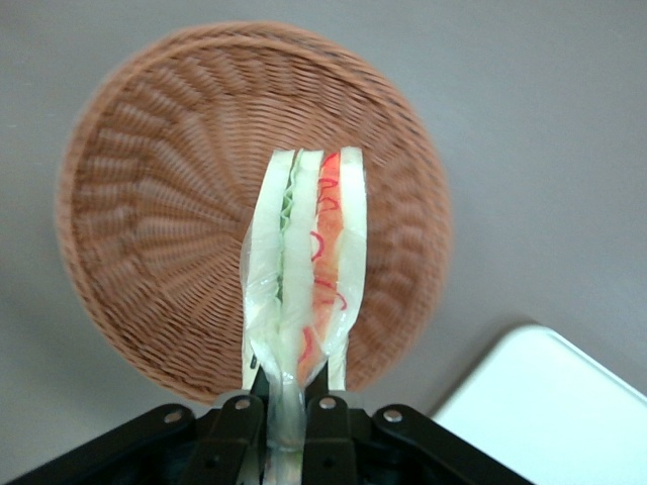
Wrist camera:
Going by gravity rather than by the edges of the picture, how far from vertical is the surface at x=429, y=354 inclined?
approximately 90°
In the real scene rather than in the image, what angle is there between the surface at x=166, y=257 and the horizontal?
approximately 2°
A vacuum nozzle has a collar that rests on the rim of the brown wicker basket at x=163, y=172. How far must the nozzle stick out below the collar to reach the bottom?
approximately 4.8 centimeters
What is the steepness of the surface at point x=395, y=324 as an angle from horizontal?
approximately 54°
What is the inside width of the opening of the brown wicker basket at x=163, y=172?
approximately 26.7 centimeters
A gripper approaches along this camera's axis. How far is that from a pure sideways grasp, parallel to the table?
approximately 79°
